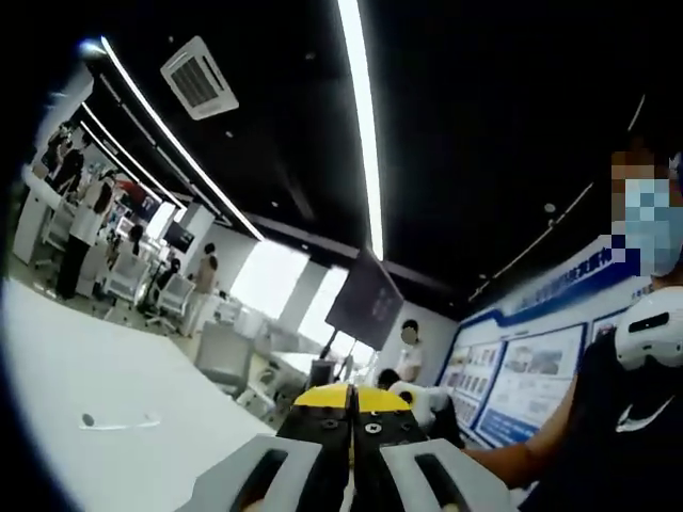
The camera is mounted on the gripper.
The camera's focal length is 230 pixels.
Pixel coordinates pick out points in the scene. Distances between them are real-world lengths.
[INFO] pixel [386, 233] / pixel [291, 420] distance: 320 centimetres
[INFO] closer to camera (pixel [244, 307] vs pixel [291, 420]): pixel [291, 420]
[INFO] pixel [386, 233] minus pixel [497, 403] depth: 161 centimetres
